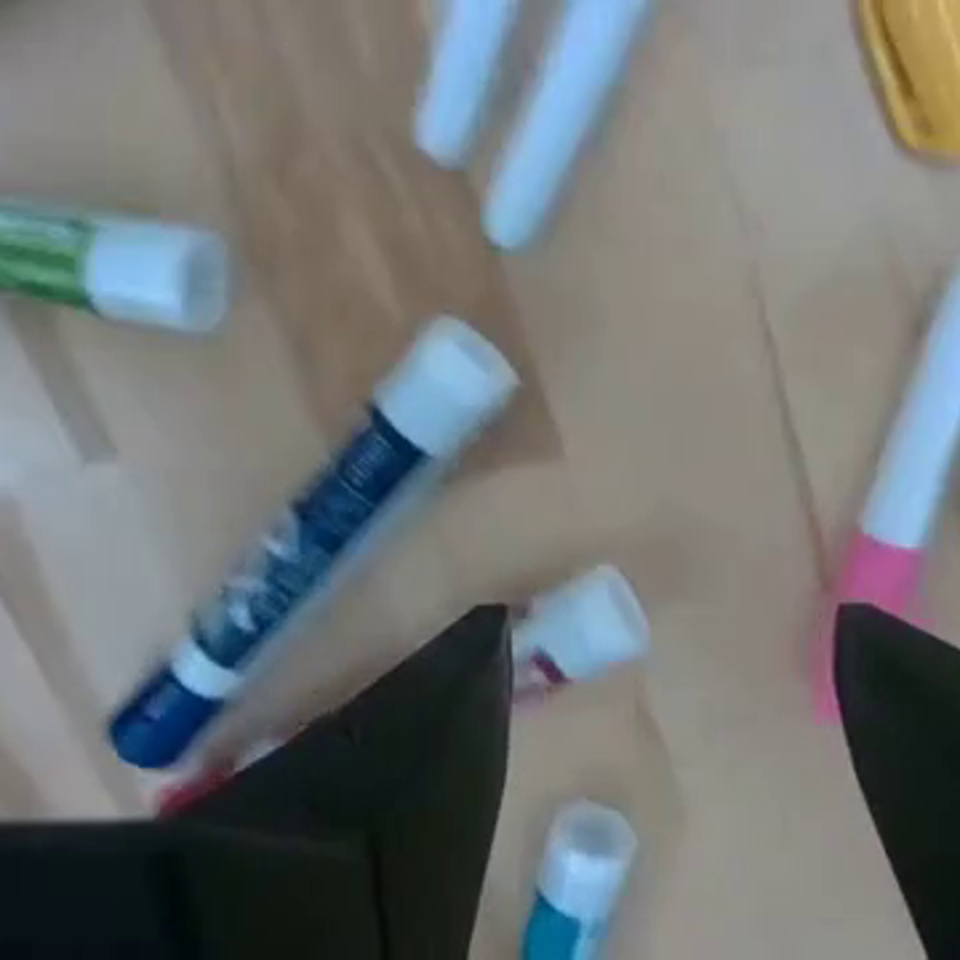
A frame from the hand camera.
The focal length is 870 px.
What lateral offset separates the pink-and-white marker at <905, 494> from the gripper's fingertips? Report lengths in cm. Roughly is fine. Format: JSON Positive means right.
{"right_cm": 5}

